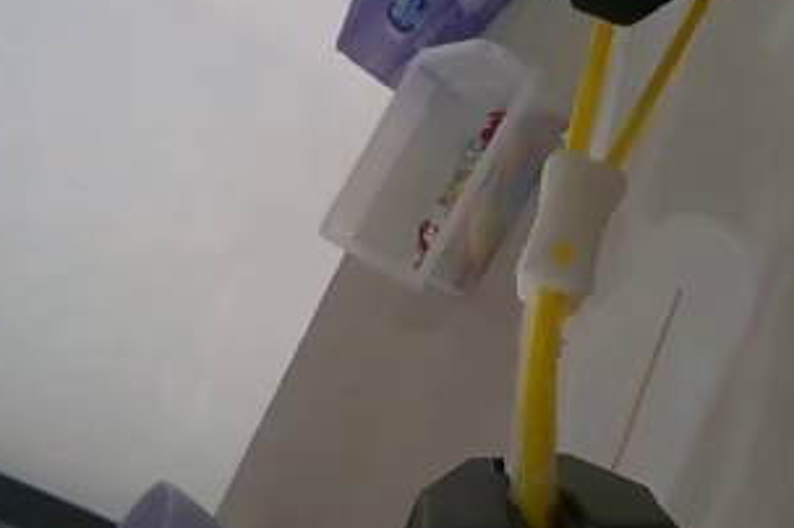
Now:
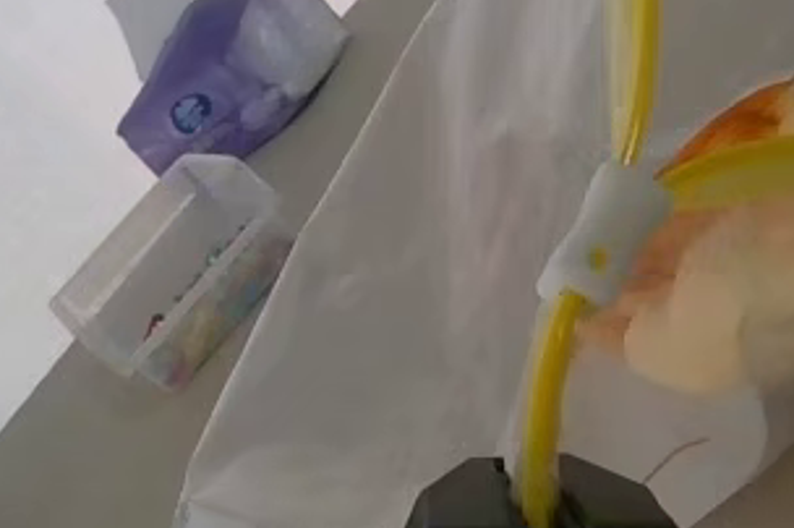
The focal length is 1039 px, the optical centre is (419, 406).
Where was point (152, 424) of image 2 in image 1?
[445, 332]
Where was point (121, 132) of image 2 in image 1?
[341, 46]
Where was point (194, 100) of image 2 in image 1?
out of view
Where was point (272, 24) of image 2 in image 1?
out of view
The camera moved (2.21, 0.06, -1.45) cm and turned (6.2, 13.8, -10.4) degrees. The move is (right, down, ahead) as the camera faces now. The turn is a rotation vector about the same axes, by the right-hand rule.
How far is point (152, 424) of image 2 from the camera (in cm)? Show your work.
Match in image 1: (445, 332)
Lens distortion: small
With the camera's turn undone = (445, 332) rotated by (-6.2, -13.8, 10.4) degrees = (196, 427)
Disparity in x = 196 - 152 = 44 px
Pixels from centre = 196 - 419 = -223 px
Depth = (focal length · move right - pixels from centre · move ahead) / disparity = (1039 · 2.21 - (-223) · (-1.45)) / 44 = (2296.19 - 323.35) / 44 = 1972.84 / 44 = 44.8 cm
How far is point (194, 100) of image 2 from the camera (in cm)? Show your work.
Match in image 1: out of view, so can't triangulate
Estimated depth ≈ 62.2 cm
